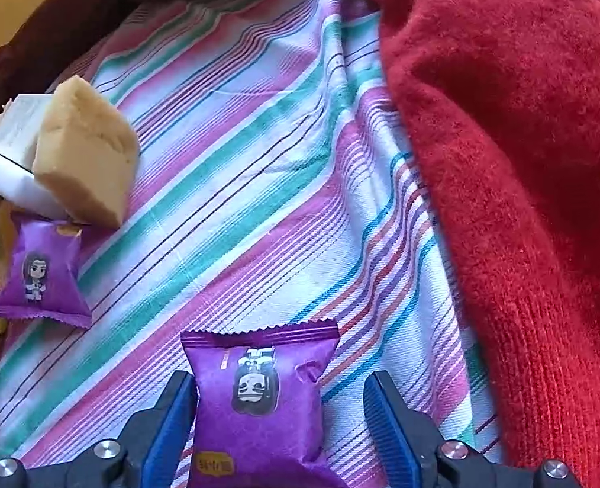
Relative to the camera, the point at 235,94 is deeper than the point at 187,260 by 45 millimeters.
Measured from the camera, the farther of the point at 500,429 and the point at 164,100 is the point at 164,100.
Along the camera's viewing axis, the point at 448,377 is 112 millimeters out.
The z-distance from the camera to the point at 6,222 is 197 millimeters.
The straight-line distance between the point at 187,260 and the point at 448,377 is 133 millimeters.
From where the picture was taken, the point at 452,161 is about 138 millimeters away.
The vector from the point at 500,429 to the point at 452,161 has a length of 107 millimeters.
The Euclidean distance from the point at 235,94 to the point at 6,222 measures 185 millimeters.
